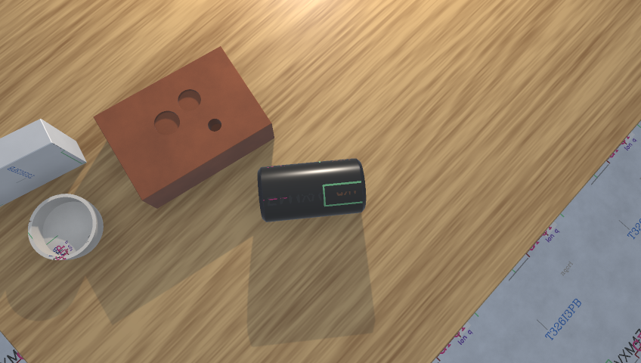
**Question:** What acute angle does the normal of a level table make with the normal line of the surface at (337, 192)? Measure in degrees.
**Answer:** 21 deg

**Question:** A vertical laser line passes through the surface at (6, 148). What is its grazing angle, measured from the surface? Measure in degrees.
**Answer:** 90 deg

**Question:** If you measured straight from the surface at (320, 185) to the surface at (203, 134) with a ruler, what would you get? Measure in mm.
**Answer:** 150 mm

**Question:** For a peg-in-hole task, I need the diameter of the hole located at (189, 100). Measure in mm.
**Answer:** 27 mm

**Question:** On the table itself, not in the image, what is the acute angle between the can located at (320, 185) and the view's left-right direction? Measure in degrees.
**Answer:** 6 deg

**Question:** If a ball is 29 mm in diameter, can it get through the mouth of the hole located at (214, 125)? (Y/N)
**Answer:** N

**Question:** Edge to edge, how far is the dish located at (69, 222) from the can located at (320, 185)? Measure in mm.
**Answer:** 193 mm

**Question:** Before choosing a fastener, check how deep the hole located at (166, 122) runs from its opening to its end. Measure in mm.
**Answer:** 4 mm

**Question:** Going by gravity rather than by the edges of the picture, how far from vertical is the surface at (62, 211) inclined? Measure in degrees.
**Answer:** 90 deg

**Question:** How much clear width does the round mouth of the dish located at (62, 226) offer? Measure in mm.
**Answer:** 70 mm

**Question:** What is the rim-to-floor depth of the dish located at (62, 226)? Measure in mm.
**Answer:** 21 mm

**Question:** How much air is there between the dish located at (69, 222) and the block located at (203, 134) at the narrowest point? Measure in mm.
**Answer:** 58 mm

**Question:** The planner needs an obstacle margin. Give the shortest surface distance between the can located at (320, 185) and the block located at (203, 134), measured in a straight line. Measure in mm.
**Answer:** 34 mm

